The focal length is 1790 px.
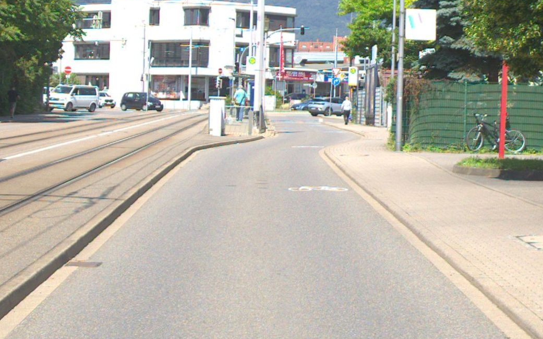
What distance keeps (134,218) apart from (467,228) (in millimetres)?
4375

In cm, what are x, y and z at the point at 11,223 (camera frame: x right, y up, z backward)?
(-272, -56, -1878)

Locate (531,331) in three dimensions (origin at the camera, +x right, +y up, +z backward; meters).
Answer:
(1.74, -1.07, -11.93)

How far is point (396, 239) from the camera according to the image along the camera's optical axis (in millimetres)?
19117

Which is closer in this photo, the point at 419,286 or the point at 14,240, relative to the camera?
the point at 419,286

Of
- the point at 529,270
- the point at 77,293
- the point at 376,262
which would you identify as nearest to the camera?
the point at 77,293

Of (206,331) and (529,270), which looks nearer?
(206,331)

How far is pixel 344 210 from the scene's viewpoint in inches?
940

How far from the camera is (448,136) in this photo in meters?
47.1

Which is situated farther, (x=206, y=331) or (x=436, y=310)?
(x=436, y=310)

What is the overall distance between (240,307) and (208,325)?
1080 millimetres

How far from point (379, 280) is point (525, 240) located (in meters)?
3.70

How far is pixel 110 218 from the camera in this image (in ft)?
67.2

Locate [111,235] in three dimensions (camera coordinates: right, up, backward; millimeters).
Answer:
(-1743, -719, -19479)

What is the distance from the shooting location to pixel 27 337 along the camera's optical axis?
1130 centimetres

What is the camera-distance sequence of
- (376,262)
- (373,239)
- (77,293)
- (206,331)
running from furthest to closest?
1. (373,239)
2. (376,262)
3. (77,293)
4. (206,331)

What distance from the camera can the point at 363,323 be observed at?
484 inches

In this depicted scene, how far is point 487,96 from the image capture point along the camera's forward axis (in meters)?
47.0

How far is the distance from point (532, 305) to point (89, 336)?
341cm

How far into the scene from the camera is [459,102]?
155 ft

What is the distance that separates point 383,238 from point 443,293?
5.21 m

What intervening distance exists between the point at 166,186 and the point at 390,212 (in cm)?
681

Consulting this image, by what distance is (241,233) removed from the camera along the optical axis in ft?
64.8
